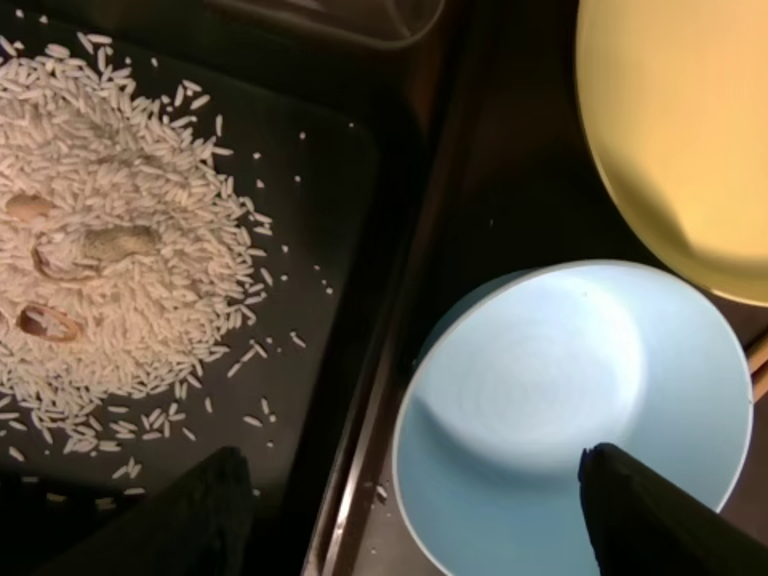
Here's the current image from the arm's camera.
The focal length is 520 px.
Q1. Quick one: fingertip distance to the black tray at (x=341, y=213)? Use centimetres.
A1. 10.9

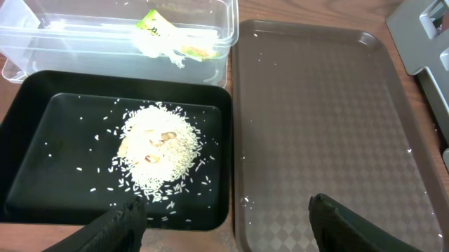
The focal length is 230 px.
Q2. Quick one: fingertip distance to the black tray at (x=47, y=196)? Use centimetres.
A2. 28.1

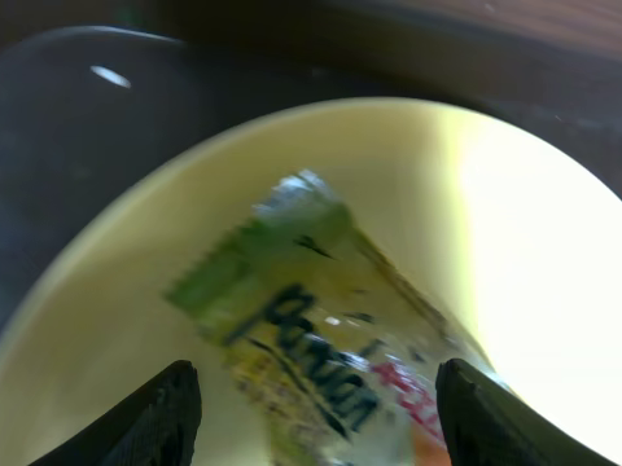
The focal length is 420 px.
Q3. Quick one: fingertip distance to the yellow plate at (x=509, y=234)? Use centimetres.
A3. 6.8

